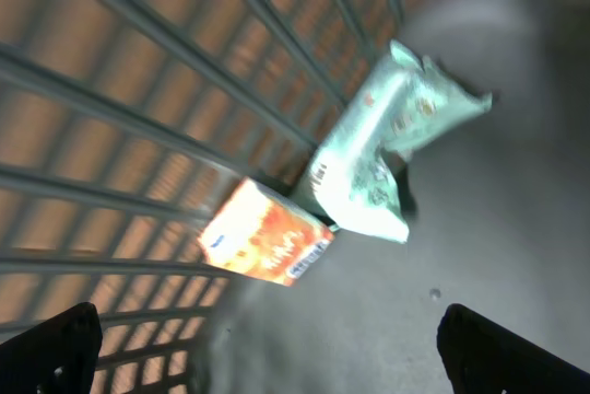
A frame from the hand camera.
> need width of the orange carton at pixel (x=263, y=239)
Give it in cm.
5.2 centimeters
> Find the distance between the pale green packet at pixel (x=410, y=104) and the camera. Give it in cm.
20.2 centimeters
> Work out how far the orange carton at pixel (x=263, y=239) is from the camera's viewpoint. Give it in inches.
8.0 inches
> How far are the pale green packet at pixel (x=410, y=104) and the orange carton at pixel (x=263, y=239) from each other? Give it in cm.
11.3 centimeters
